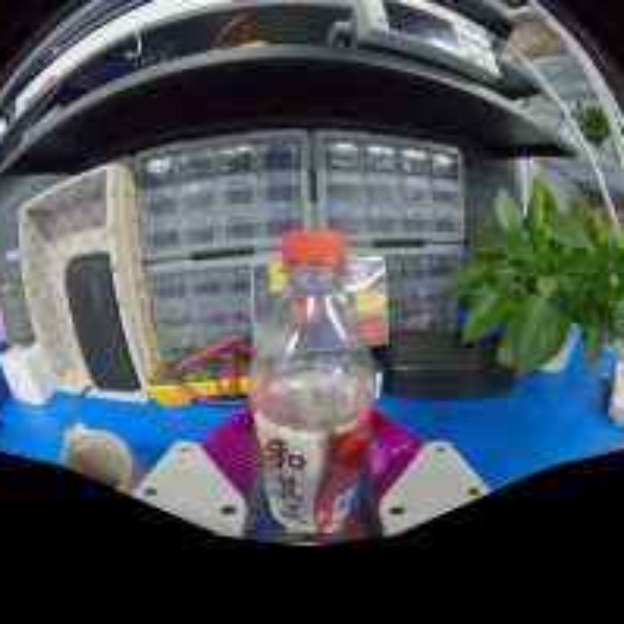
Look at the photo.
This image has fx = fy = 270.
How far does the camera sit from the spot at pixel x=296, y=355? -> around 9.9cm
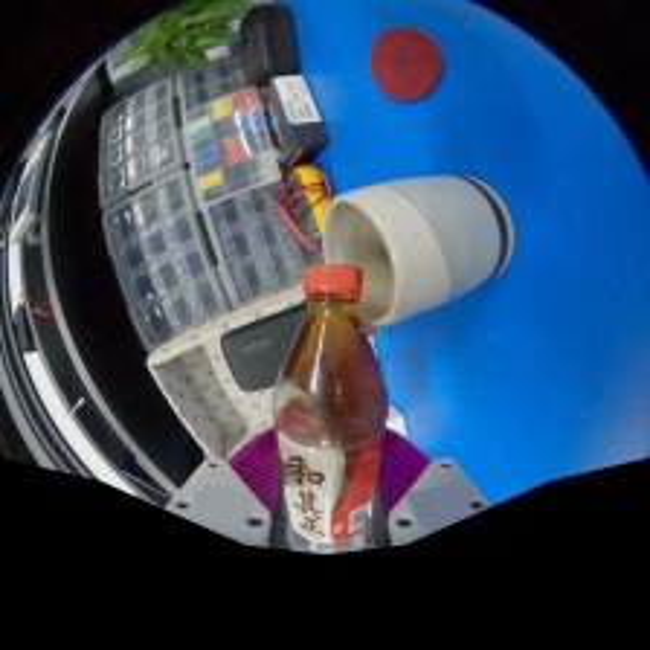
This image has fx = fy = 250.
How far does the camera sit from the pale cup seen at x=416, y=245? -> around 10.2cm
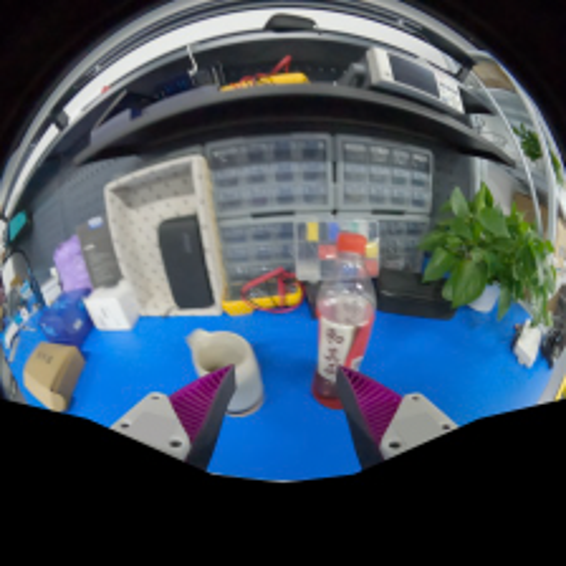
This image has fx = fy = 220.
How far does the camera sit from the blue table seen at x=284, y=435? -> around 24.2cm
